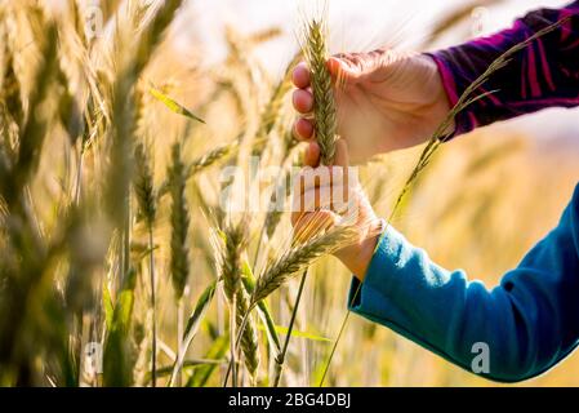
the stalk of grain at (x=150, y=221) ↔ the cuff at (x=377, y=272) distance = 0.22 m
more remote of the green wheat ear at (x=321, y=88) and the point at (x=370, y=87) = The point at (x=370, y=87)
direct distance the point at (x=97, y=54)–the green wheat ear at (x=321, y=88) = 0.18 m
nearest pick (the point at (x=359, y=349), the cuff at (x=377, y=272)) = The cuff at (x=377, y=272)
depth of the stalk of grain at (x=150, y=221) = 1.11 m
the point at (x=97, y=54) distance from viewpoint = 1.07 m
